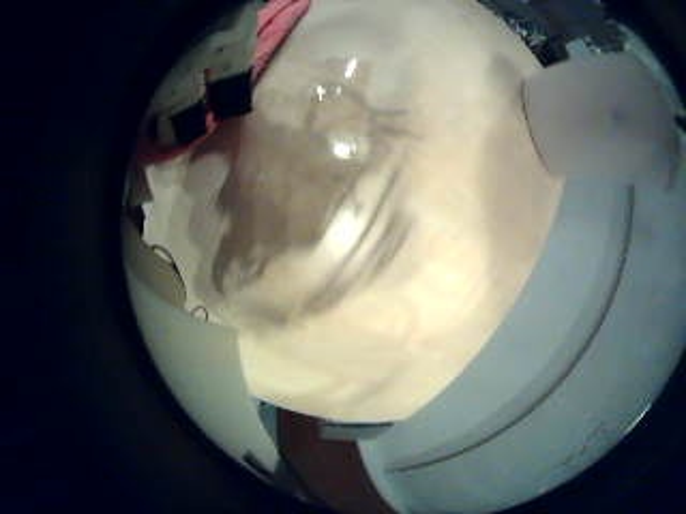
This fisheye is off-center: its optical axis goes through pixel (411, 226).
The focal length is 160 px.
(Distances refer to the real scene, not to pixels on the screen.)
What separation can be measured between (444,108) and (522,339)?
0.60 meters

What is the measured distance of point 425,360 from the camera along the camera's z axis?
16.8 centimetres

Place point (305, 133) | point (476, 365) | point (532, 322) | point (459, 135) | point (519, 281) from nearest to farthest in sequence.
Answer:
point (305, 133) < point (459, 135) < point (519, 281) < point (532, 322) < point (476, 365)

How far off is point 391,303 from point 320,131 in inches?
5.75

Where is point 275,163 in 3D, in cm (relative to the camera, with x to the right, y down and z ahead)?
(-9.2, -4.2, 8.3)

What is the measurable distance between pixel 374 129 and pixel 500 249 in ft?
0.58

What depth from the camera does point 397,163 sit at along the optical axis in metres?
0.11

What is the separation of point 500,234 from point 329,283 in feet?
0.58

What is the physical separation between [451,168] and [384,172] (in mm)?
57

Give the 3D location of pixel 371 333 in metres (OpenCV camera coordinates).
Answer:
(-0.038, 0.101, 0.133)

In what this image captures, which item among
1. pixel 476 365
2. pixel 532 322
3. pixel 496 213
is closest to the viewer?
pixel 496 213

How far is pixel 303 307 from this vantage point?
10.6 cm

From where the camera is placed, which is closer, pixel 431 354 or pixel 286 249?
pixel 286 249

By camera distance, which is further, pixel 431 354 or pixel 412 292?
pixel 431 354

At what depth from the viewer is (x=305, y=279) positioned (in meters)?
0.10

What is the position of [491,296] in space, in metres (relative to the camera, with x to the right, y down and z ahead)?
(0.104, 0.091, 0.185)

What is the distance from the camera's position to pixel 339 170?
0.10 metres

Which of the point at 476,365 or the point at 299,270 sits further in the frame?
the point at 476,365

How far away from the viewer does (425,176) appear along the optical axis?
12.3cm

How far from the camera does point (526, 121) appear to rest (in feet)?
0.51

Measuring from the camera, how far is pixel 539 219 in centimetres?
19.5

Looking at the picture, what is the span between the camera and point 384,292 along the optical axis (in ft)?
0.42

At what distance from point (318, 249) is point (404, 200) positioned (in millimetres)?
73
